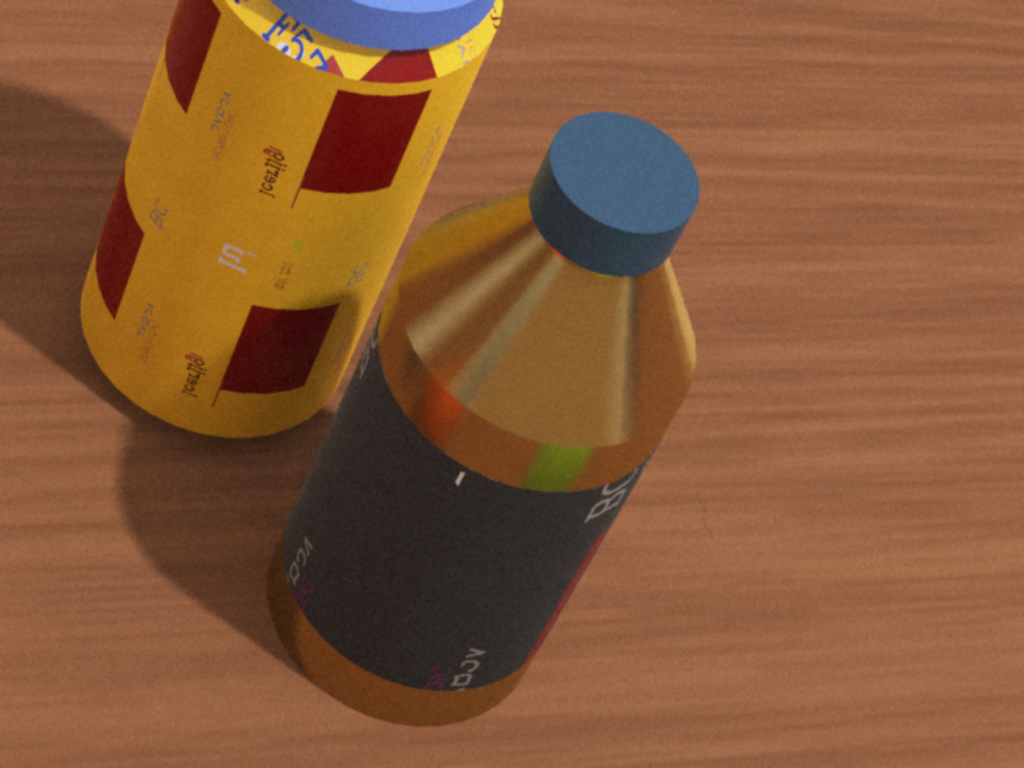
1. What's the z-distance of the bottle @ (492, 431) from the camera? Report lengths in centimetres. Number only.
62.4
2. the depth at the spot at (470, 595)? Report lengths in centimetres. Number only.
66.4
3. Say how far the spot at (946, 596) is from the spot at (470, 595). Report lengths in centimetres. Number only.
15.7
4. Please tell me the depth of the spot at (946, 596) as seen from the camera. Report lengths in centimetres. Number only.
77.4
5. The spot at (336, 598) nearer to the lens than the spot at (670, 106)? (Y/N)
Y
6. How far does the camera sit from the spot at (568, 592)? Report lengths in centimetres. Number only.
68.5
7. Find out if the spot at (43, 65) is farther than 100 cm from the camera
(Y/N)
N
